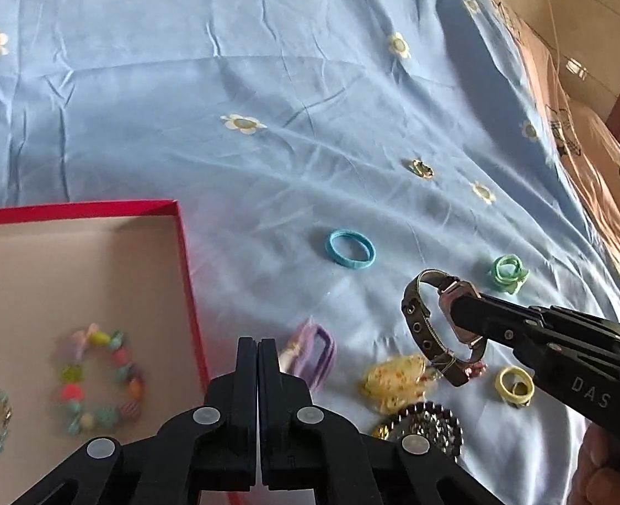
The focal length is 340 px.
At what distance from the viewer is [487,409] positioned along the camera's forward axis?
0.693 feet

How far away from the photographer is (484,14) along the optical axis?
0.54 metres

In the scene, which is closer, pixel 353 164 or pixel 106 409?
pixel 106 409

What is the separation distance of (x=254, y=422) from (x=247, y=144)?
0.981 ft

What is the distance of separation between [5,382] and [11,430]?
0.03 metres

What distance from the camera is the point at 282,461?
6.5 cm

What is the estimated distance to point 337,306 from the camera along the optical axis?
0.790ft

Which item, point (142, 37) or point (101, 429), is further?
point (142, 37)

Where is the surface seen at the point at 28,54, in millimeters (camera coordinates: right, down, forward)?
(-296, -227, 229)

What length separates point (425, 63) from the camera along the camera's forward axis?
0.52 meters

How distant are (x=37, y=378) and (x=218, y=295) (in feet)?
0.43

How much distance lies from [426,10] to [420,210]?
472mm

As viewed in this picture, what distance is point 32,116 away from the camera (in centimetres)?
25.7

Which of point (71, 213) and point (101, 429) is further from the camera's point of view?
point (71, 213)

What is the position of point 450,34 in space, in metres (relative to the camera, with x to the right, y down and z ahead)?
(0.307, -0.438, 0.551)

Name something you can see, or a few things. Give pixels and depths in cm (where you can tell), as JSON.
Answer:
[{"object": "purple band", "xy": [314, 352]}, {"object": "red box", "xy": [181, 252], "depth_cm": 21.0}, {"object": "sheet", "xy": [159, 91], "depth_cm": 33.2}]

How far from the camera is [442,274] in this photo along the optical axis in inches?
7.23

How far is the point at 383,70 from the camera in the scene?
19.06 inches
